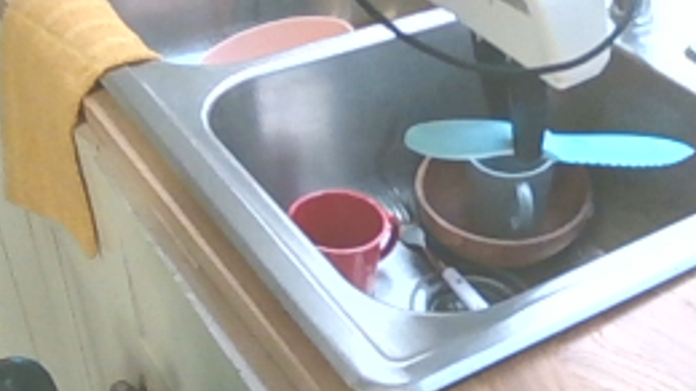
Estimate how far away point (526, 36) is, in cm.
63.9
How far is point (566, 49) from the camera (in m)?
0.604
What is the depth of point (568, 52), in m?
0.605
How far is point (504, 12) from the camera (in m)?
0.654
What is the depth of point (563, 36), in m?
0.599
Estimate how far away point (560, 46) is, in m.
0.601
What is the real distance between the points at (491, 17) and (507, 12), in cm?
2.6
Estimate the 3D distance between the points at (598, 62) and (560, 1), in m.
0.046
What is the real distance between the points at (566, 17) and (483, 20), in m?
0.103
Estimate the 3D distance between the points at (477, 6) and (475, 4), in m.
0.004
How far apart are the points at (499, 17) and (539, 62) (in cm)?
4.8
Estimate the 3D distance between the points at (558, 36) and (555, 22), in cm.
0.8
